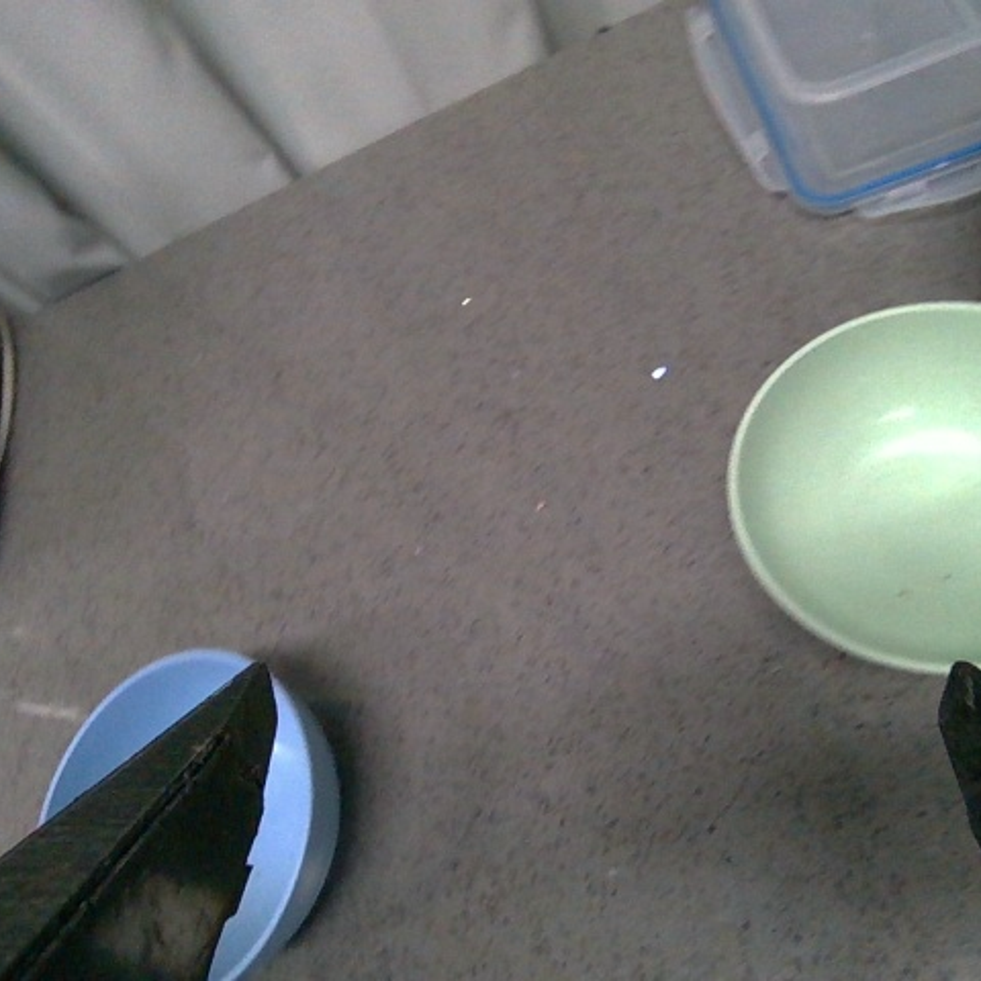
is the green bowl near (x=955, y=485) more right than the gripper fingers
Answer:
Yes.
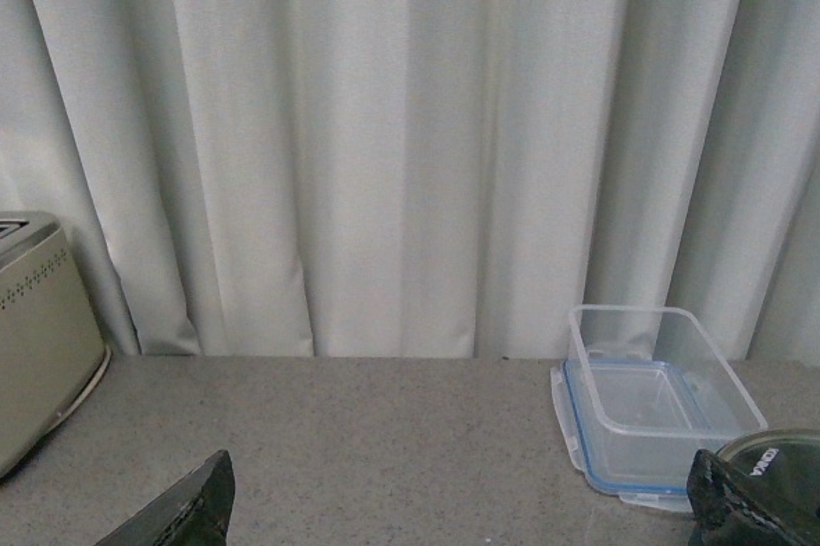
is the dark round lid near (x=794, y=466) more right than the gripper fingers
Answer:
Yes.
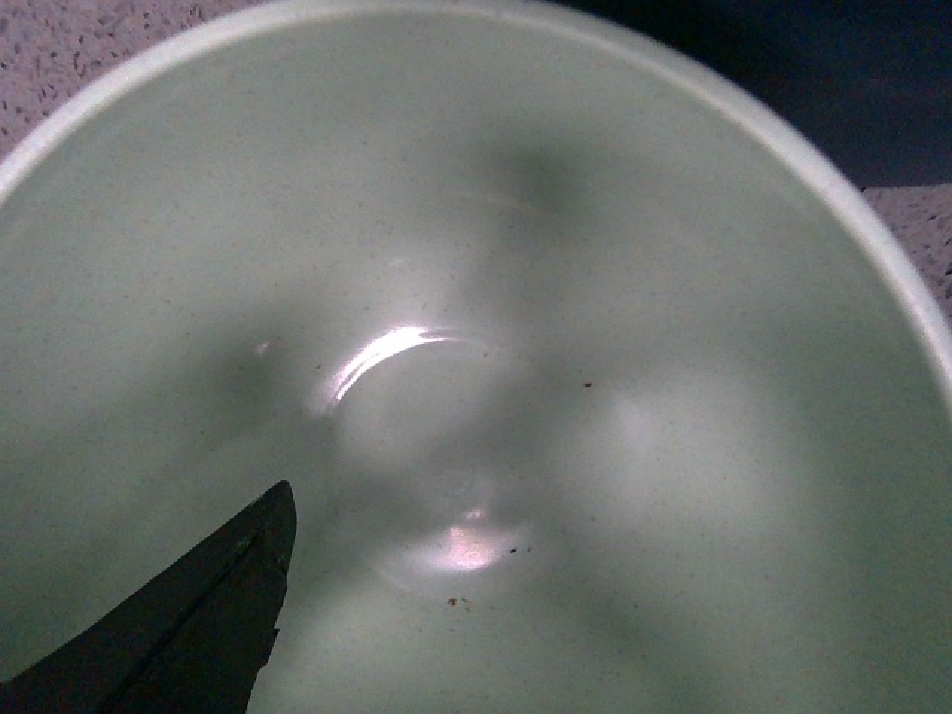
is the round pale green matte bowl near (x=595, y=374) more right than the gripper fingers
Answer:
Yes.
